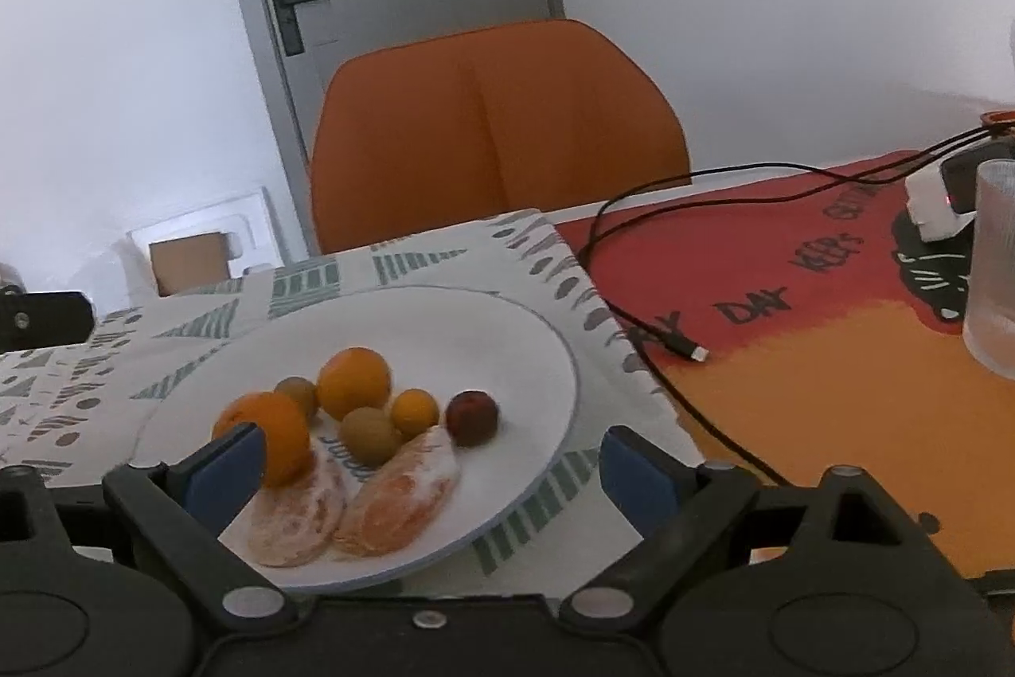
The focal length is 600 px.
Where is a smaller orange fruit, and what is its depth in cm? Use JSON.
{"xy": [415, 412], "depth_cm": 26.4}
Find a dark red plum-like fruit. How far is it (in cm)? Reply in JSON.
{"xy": [470, 418], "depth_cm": 25.6}
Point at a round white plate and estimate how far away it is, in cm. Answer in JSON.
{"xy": [525, 345], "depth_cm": 28.0}
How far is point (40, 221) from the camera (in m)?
1.604
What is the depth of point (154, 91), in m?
1.517
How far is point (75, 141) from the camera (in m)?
1.531
